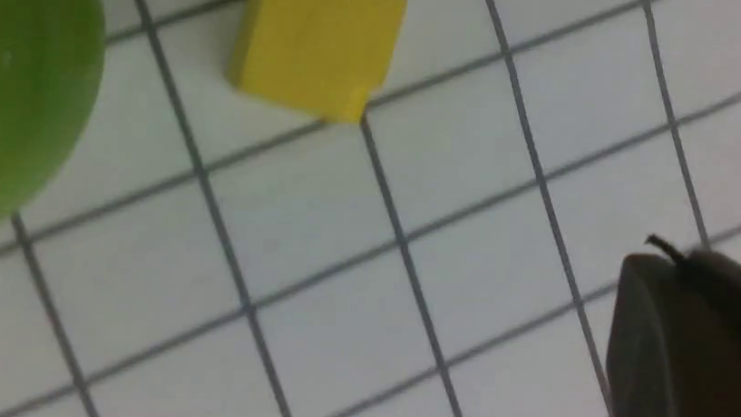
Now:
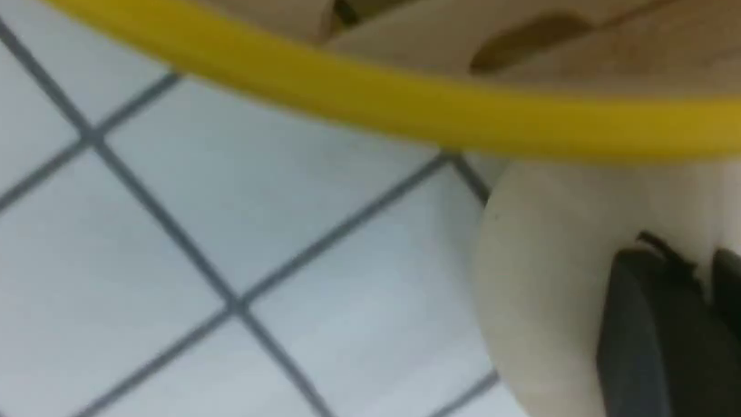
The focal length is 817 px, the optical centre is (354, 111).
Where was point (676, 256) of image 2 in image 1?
on the gripper
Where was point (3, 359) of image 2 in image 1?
out of view
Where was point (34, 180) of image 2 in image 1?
out of view
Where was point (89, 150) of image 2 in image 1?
out of view
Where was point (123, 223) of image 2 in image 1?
out of view
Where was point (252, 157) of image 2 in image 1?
out of view
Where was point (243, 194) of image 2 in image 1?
out of view
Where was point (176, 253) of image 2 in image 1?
out of view
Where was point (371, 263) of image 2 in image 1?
out of view
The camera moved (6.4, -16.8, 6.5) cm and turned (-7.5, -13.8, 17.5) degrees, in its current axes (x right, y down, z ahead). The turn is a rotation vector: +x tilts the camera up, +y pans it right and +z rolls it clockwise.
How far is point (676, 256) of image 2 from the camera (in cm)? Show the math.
Match in image 1: it moves with the camera, so can't triangulate
Depth ≈ 11.2 cm
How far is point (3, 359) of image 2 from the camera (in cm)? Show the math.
Match in image 1: out of view, so can't triangulate
Depth ≈ 14.9 cm
